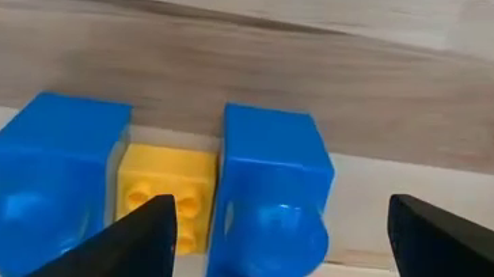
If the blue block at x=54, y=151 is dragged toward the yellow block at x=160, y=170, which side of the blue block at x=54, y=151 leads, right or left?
right
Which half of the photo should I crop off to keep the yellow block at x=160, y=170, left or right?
right
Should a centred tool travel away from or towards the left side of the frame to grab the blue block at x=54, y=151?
towards
